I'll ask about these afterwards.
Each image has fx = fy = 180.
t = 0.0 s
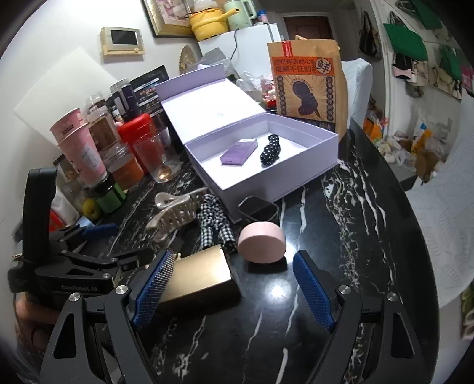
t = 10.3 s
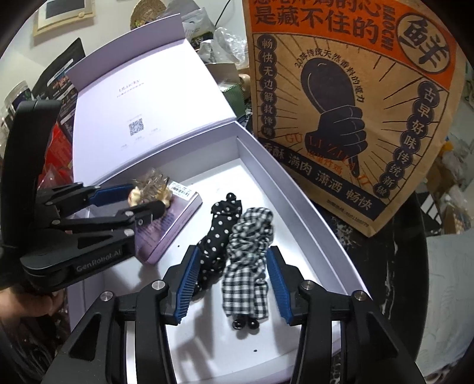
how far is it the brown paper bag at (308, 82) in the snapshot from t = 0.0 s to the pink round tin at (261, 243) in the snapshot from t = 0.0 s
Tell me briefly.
Just about 33.7 cm.
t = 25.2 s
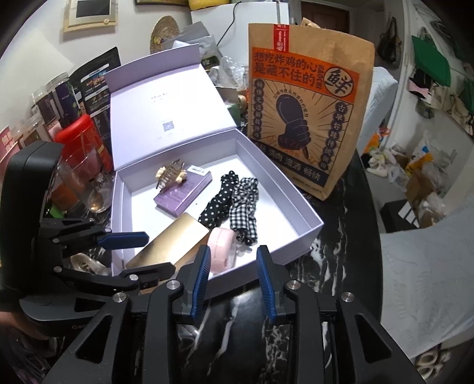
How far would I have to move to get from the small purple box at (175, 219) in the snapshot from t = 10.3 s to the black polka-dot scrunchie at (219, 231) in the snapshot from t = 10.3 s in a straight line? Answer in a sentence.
My estimate is 5.4 cm.
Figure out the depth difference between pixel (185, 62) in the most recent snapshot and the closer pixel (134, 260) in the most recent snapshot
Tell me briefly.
Looks like 14.7 cm.
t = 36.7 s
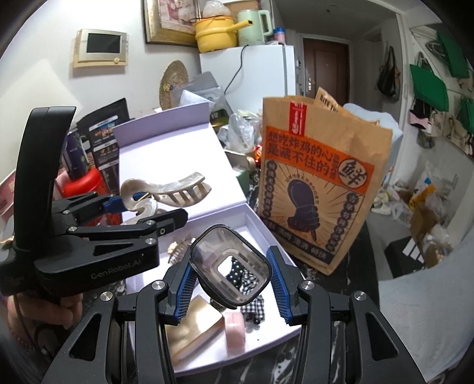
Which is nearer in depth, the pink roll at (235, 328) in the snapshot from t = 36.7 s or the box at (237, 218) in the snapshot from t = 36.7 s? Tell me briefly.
the pink roll
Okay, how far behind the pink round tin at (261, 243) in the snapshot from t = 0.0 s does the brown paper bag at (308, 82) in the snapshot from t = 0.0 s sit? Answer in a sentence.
The brown paper bag at (308, 82) in the snapshot from t = 0.0 s sits 12.5 cm further back.
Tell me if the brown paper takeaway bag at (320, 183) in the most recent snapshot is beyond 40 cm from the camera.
No
